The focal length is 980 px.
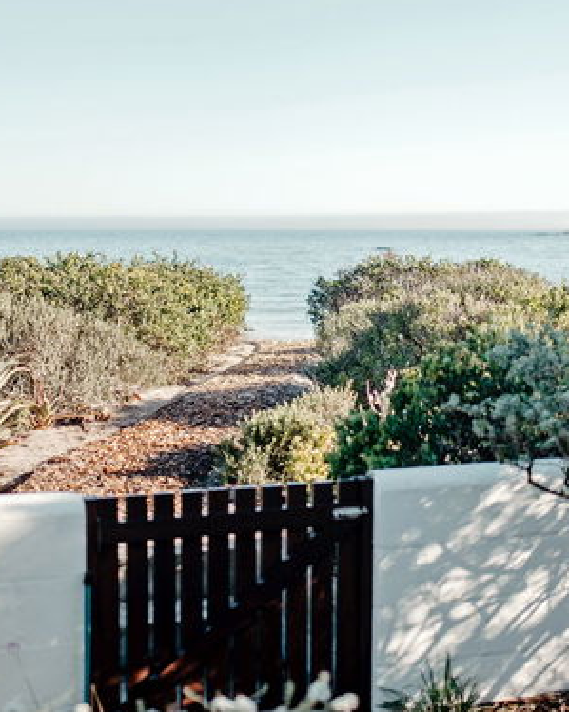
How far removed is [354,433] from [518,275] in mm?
11394

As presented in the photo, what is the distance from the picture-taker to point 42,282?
1635 centimetres

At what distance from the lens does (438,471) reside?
4.97m

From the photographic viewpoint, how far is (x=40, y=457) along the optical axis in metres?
11.2

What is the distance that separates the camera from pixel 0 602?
14.1ft

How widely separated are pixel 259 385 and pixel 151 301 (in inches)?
104

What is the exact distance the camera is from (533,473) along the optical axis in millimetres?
5102

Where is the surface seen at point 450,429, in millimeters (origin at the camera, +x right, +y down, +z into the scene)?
(1082, 479, 6535)

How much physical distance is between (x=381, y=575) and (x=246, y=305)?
2332cm

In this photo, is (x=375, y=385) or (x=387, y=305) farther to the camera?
(x=387, y=305)

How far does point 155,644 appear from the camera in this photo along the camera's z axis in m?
4.58

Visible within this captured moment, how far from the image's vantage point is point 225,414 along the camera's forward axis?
13.2 metres

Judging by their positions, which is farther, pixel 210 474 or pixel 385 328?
pixel 385 328

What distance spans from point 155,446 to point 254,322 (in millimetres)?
27103

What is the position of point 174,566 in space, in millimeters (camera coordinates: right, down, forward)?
(-512, 971, 4539)

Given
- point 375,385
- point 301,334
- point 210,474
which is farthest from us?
point 301,334

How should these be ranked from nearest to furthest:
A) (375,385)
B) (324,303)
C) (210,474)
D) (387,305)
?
(210,474), (375,385), (387,305), (324,303)

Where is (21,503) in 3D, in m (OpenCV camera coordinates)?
(-1.17, 0.66, 4.31)

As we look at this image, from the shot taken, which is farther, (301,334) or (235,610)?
(301,334)

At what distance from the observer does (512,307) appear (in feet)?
42.0

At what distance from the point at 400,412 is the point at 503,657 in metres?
2.21

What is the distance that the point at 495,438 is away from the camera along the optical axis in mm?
4938

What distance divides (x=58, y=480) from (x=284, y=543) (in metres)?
5.60
